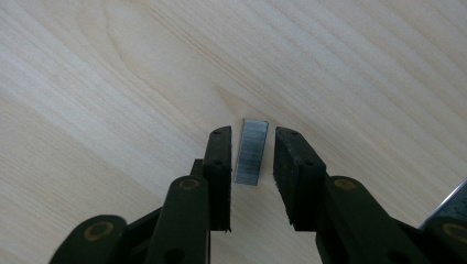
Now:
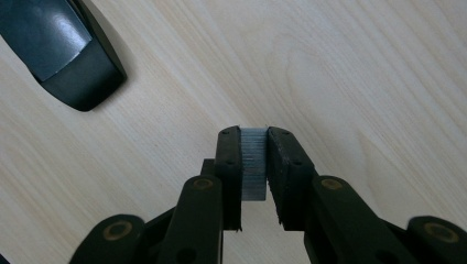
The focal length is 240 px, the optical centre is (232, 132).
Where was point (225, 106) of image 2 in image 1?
[46, 91]
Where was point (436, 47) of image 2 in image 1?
out of view
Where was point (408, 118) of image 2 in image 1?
[273, 57]
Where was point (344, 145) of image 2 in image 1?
[205, 108]
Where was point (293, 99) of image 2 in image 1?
[126, 64]
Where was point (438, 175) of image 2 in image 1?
[330, 120]
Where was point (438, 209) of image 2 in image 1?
[340, 161]
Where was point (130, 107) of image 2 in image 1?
out of view
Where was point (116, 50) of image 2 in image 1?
out of view
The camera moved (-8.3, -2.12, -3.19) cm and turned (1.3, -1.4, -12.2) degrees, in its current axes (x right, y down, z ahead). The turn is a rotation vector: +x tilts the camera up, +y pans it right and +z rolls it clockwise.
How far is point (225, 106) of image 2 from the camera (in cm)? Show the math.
In image 1: (46, 91)
Lens distortion: small
Without the rotation = (46, 91) rotated by (-1.3, 1.4, 12.2) degrees = (68, 60)
Disparity in x = 68 − 225 = -157 px
Pixels from centre = 68 − 232 = -164 px
Depth = (focal length × move right − pixels from centre × move ahead) ÷ disparity = (240 × (-8.3) − (-164) × (-3.19)) ÷ (-157) = (-1992 − 523.16) ÷ (-157) = -2515.16 ÷ (-157) = 16.0 cm
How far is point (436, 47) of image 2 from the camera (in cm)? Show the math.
In image 1: out of view, so can't triangulate
Depth by eye ≈ 14.8 cm
